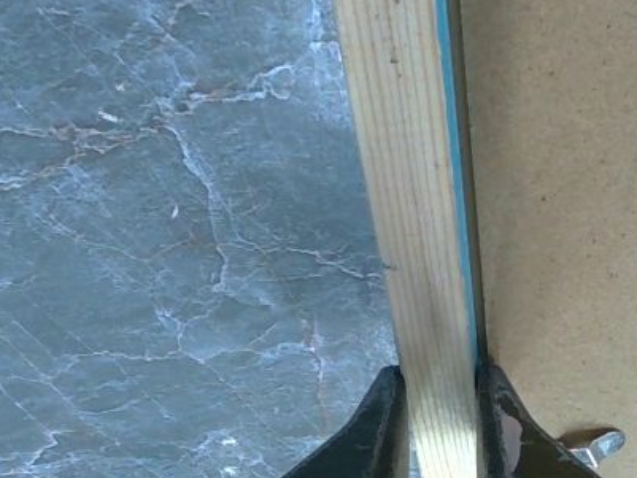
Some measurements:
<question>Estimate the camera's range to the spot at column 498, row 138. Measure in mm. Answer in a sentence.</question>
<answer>The range from the camera to the spot at column 498, row 138 is 120 millimeters.</answer>
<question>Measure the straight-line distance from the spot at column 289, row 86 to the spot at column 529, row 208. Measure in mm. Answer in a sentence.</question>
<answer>As the crow flies, the spot at column 289, row 86 to the spot at column 529, row 208 is 49 millimeters.</answer>
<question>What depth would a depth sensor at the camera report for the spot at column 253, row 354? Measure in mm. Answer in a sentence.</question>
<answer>The range from the camera to the spot at column 253, row 354 is 168 millimeters.</answer>
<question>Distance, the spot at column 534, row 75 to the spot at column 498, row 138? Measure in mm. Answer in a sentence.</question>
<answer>distance from the spot at column 534, row 75 to the spot at column 498, row 138 is roughly 13 millimeters</answer>
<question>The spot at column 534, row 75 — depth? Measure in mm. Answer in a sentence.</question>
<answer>The camera sees the spot at column 534, row 75 at a depth of 112 millimeters.</answer>
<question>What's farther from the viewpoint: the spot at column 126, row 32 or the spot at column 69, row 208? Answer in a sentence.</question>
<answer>Of the pair the spot at column 126, row 32 and the spot at column 69, row 208, the one farther out is the spot at column 69, row 208.</answer>
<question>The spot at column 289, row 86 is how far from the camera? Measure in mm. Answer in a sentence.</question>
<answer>The spot at column 289, row 86 lies at roughly 126 millimeters from the camera.</answer>
